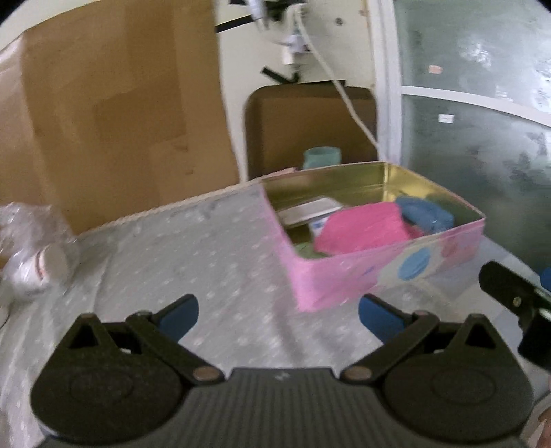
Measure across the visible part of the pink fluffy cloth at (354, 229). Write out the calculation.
True size ≈ 11.7 cm
Opposite edges: (317, 237), (402, 219)
Size in pixels = √((402 − 317)² + (237 − 219)²) = 87 px
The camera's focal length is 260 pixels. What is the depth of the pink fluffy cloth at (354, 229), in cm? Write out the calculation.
Depth = focal length × true size ÷ size in pixels = 260 × 11.7 ÷ 87 = 35.0 cm
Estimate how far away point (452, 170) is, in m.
0.463
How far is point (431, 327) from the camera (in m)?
0.077
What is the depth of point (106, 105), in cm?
34.1
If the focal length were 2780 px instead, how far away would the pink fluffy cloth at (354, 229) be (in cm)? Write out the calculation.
Depth = focal length × true size ÷ size in pixels = 2780 × 11.7 ÷ 87 = 373.9 cm
